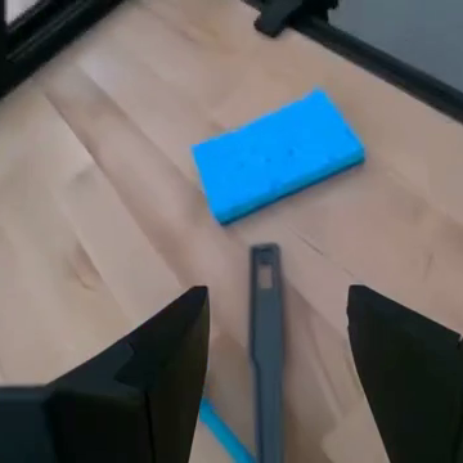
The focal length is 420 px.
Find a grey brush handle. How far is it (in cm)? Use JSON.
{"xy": [268, 284], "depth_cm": 25.2}
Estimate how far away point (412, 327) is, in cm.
8.0
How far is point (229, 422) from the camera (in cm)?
22.6
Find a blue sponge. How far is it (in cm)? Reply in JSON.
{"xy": [296, 147], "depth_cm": 27.3}
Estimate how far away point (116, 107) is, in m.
0.366
